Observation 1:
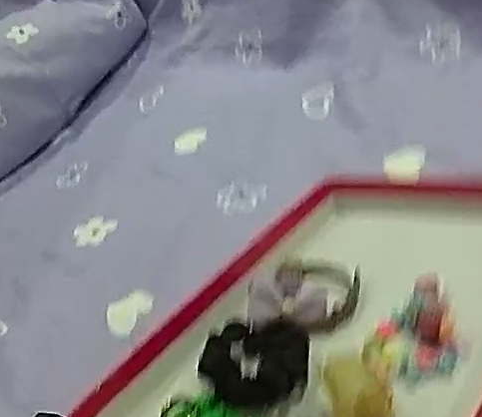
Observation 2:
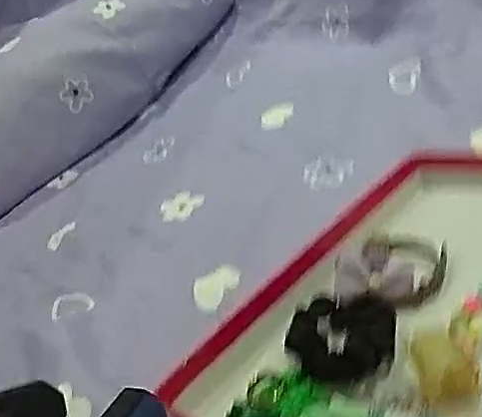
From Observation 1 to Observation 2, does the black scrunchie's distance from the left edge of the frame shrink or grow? Grow
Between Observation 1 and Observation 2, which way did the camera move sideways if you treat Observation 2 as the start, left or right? Right
